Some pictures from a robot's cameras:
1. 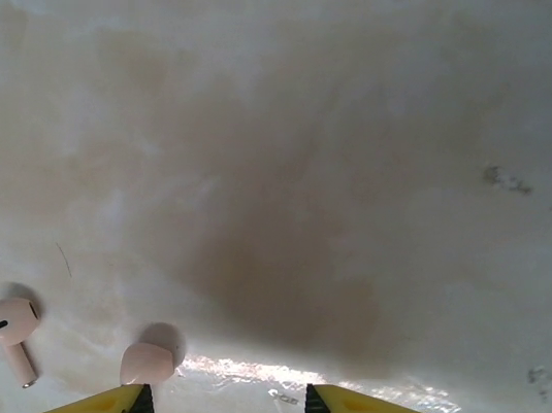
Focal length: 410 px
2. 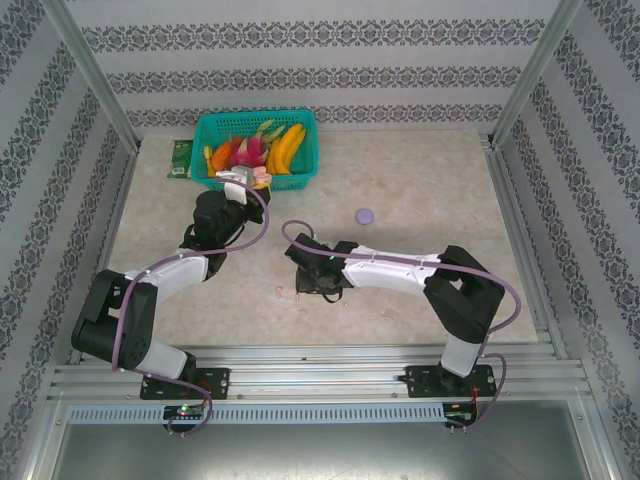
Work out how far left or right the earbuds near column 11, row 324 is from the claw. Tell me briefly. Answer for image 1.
Close to 7.2 centimetres to the left.

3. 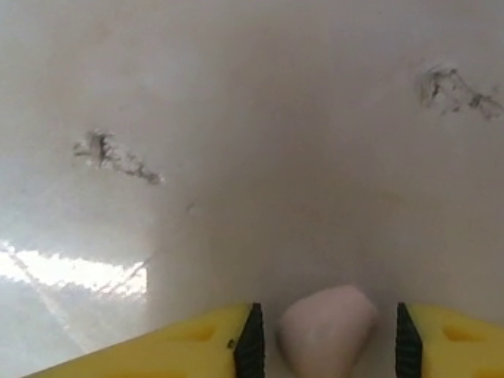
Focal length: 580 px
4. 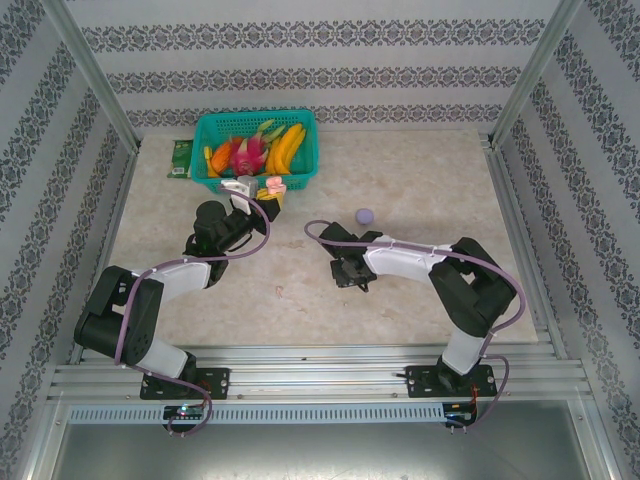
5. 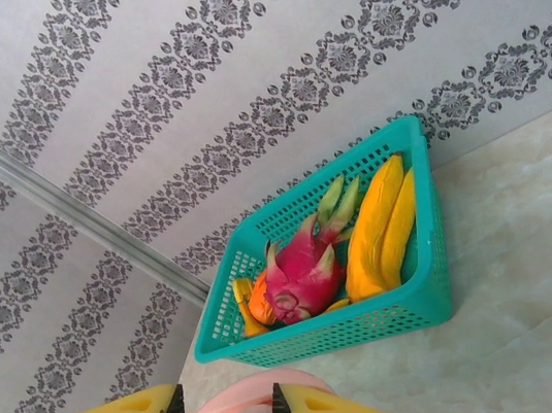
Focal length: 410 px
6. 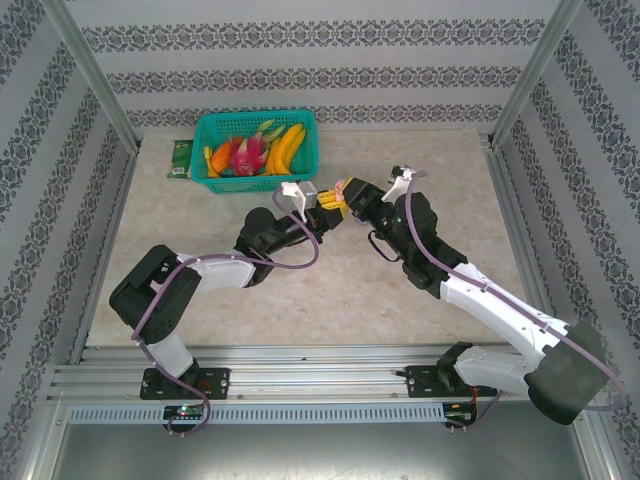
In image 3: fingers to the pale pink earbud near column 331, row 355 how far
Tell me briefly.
I'd put it at 0.3 centimetres.

